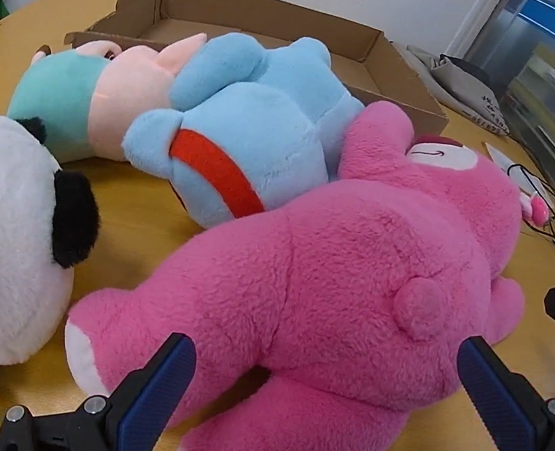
The scene depth at the spot at pixel (477, 93) is 68cm.
A string stretched from the spot at pixel (148, 228) to the spot at pixel (395, 75) would measure 44cm.
Subtracting the depth of the spot at pixel (202, 356) from that of the spot at pixel (148, 228) gives 11cm.
Of the spot at pixel (548, 17) and the spot at pixel (395, 75), the lower depth value goes to the spot at pixel (395, 75).
